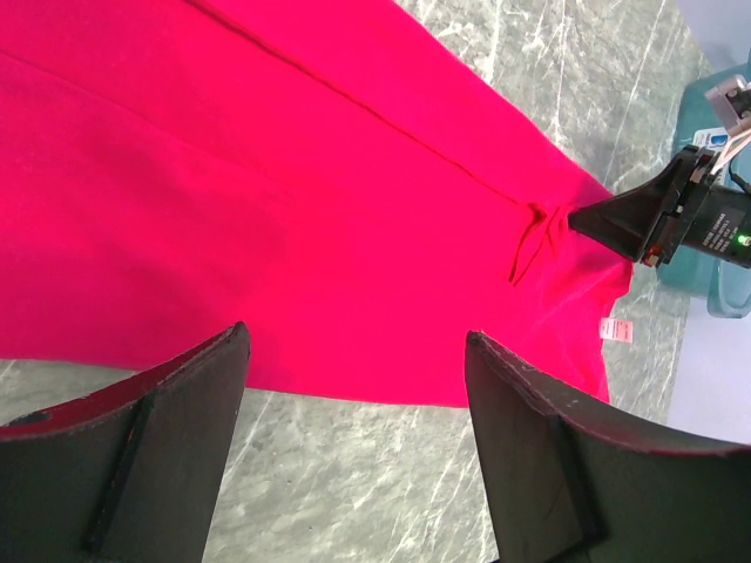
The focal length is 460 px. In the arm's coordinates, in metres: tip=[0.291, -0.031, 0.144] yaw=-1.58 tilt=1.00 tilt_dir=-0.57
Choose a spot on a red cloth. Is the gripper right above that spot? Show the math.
Red cloth: at (293, 169)
Spot straight below the gripper: (210, 298)
Offset right in the image ≈ 0.050 m
Offset up in the image ≈ 0.073 m
Image right, in the arm's axes = (cos(yaw), sin(yaw)) = (cos(-1.58), sin(-1.58)) = (-0.009, -1.000)
Image up, in the arm's axes = (-sin(yaw), cos(yaw)) = (1.000, -0.009)
Move = offset right * image right + offset up * image up = 0.050 * (-0.009, -1.000) + 0.073 * (1.000, -0.009) = (0.073, -0.051) m
Target = tip + move = (0.291, -0.031) + (0.073, -0.051) = (0.364, -0.082) m
Distance to move = sqrt(0.073^2 + (-0.051)^2) = 0.089 m
Lined up (within 0.02 m)? 0.089 >= 0.02, so no
